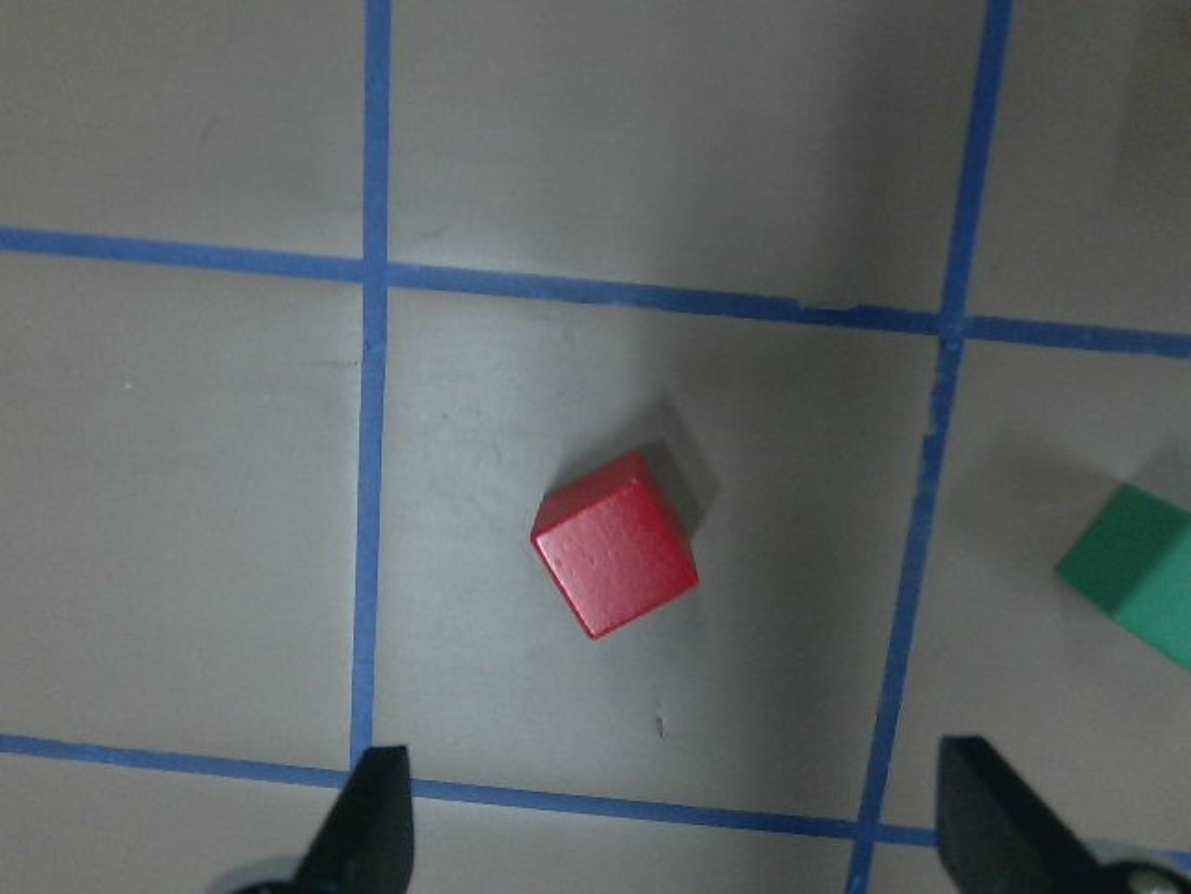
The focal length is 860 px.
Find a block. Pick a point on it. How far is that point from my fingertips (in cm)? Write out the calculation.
Where the fingertips would meet: pixel (667, 760), depth ~ 16.0 cm
Block: pixel (609, 539), depth ~ 32.2 cm
Ahead = object depth - fingertip depth = 32.2 - 16.0 = 16.2 cm
Right of the fingertips ~ -0.9 cm
Down from the fingertips ~ -2.4 cm
Total distance = sqrt(ahead**2 + right**2 + down**2) = sqrt(16.2**2 + (-0.9)**2 + (-2.4)**2) = 16.4 cm
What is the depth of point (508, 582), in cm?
35.7
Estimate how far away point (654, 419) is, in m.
0.340
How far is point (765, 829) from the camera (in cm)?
38.4
